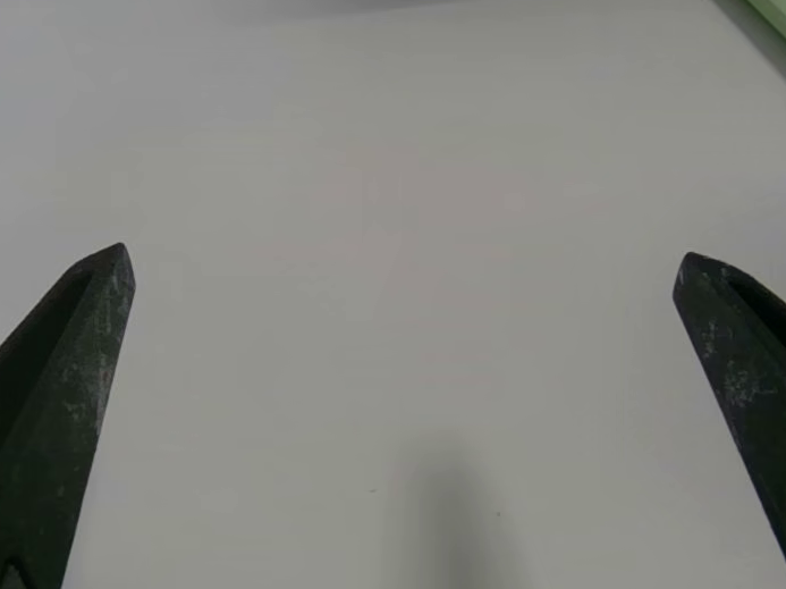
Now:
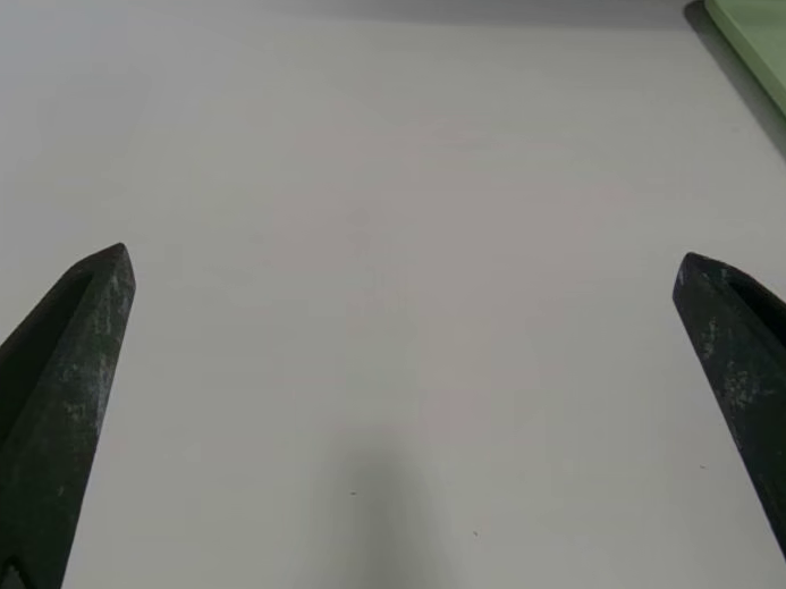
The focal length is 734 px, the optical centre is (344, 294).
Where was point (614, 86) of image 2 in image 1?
[600, 37]
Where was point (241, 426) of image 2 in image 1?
[259, 437]
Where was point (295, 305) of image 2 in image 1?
[301, 311]
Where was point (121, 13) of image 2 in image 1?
[105, 50]
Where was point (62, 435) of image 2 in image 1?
on the gripper
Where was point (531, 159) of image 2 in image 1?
[522, 126]
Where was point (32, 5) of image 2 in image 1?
[20, 58]
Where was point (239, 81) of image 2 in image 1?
[225, 97]
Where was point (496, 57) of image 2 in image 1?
[477, 29]
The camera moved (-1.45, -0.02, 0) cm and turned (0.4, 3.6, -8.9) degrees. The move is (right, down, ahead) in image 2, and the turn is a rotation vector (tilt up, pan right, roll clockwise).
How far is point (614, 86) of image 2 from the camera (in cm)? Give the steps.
In image 1: (600, 37)
Lens distortion: small
Without the rotation = (600, 37) rotated by (-0.4, -3.6, 8.9) degrees = (584, 86)
Parallax in x = 584 - 614 = -30 px
Pixels from centre = 584 - 344 = 240 px
Depth = (focal length · move right - pixels from centre · move ahead) / parallax = (734 · (-1.45) - 240 · 0) / (-30) = (-1064.3 - 0) / (-30) = -1064.3 / (-30) = 35.5 cm
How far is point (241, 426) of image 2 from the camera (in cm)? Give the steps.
In image 1: (259, 437)
Lens distortion: small
Without the rotation = (259, 437) rotated by (-0.4, -3.6, 8.9) degrees = (190, 425)
Parallax in x = 190 - 241 = -51 px
Pixels from centre = 190 - 344 = -154 px
Depth = (focal length · move right - pixels from centre · move ahead) / parallax = (734 · (-1.45) - (-154) · 0) / (-51) = (-1064.3 - 0) / (-51) = -1064.3 / (-51) = 20.9 cm
